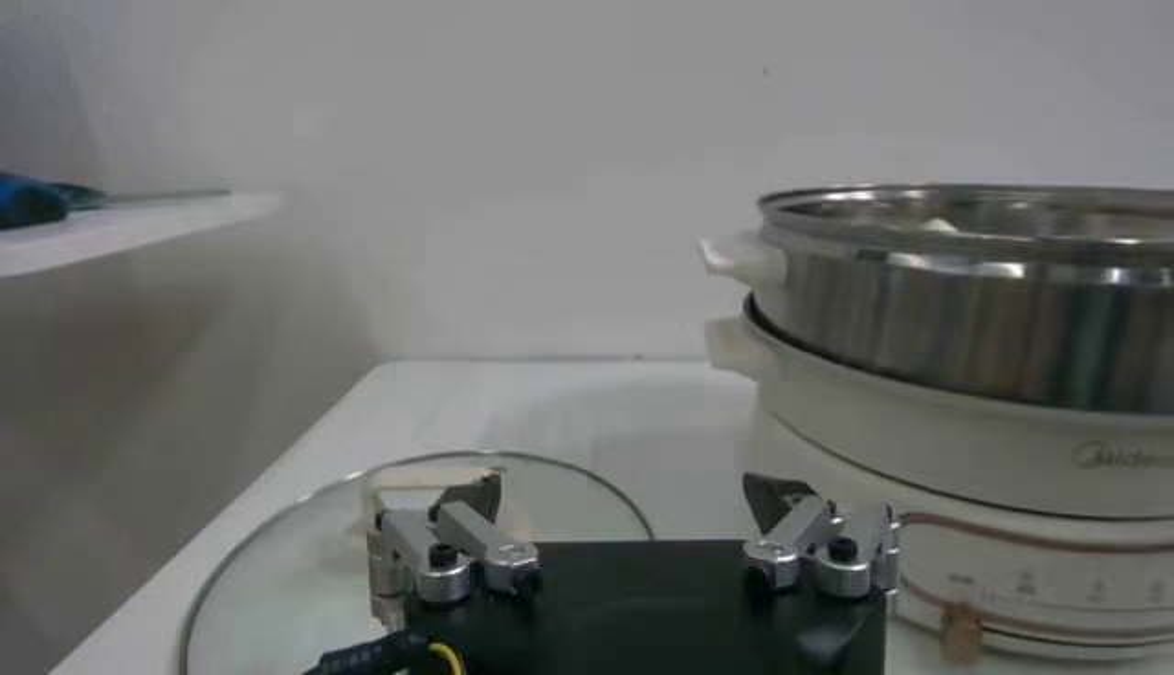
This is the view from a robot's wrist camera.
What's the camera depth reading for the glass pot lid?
37.7cm
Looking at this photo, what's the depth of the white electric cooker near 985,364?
26.6cm
